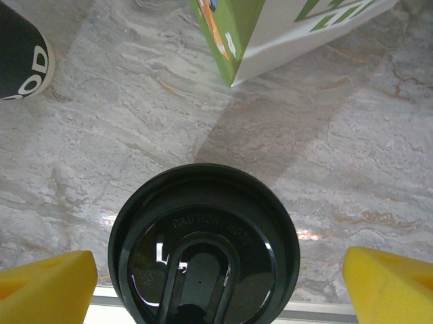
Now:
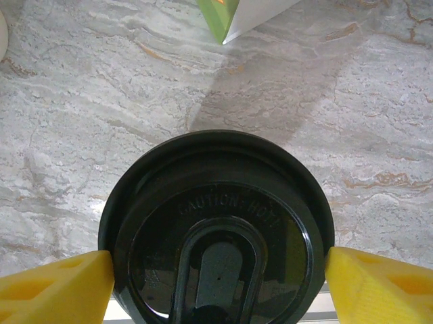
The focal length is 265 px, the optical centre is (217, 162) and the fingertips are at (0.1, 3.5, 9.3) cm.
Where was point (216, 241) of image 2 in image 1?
[200, 252]
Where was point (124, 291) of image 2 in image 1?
[124, 285]
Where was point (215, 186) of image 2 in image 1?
[203, 208]
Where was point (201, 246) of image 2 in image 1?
[188, 254]
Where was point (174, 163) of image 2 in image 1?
[175, 188]
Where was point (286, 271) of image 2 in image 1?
[255, 283]
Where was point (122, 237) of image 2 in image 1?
[127, 243]
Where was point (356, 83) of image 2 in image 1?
[346, 128]
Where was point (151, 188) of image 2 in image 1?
[154, 205]
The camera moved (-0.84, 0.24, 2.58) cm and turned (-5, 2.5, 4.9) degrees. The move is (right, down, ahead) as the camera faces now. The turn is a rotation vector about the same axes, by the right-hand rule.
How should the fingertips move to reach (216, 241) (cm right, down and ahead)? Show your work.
In image 1: (200, 252)
Lens distortion: small
Without the rotation = (200, 252) rotated by (5, -2.5, -4.9) degrees = (196, 229)
Disparity in x = 196 - 216 = -20 px
Pixels from centre = 196 - 217 = -21 px
Depth = (focal length × move right - pixels from centre × move ahead) / disparity = (265 × (-0.84) - (-21) × 2.58) / (-20) = (-222.6 - (-54.18)) / (-20) = -168.42 / (-20) = 8.4 cm
Right of the camera = (x - centre x) × depth / focal length = (216 - 217) × 8.4 / 265 = 0.0 cm
Down from the camera = (y - centre y) × depth / focal length = (241 - 162) × 8.4 / 265 = 2.5 cm
Offset = (right, down, depth) - fingertips = (0.0, 2.5, 8.4) - (0.1, 3.5, 9.3) = (-0.1, -1.0, -0.9) cm
Between the fingers? maybe
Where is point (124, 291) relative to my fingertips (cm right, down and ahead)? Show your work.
In image 1: (124, 285)
Lens distortion: small
Without the rotation = (124, 285) rotated by (5, -2.5, -4.9) degrees = (124, 267)
Disparity in y = 267 - 291 = -24 px
Pixels from centre = 267 - 162 = 105 px
Depth = (focal length × move down - pixels from centre × move ahead) / disparity = (265 × 0.24 - 105 × 2.58) / (-24) = (63.6 - 270.9) / (-24) = -207.3 / (-24) = 8.6 cm
Right of the camera = (x - centre x) × depth / focal length = (124 - 217) × 8.6 / 265 = -3.0 cm
Down from the camera = (y - centre y) × depth / focal length = (291 - 162) × 8.6 / 265 = 4.2 cm
Offset = (right, down, depth) - fingertips = (-3.0, 4.2, 8.6) - (0.1, 3.5, 9.3) = (-3.1, 0.7, -0.7) cm
Between the fingers? maybe
